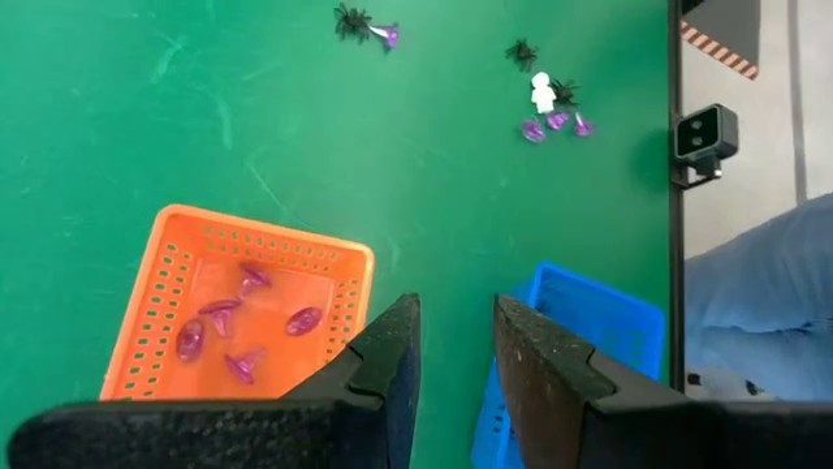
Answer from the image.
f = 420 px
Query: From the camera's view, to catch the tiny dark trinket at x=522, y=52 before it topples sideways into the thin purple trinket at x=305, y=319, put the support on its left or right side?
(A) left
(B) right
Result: A
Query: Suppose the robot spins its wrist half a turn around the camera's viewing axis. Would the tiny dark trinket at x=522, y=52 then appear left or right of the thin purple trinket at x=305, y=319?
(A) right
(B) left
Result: B
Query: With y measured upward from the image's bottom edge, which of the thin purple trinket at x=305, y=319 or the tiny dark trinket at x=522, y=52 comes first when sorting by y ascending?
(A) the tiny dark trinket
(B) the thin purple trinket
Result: B
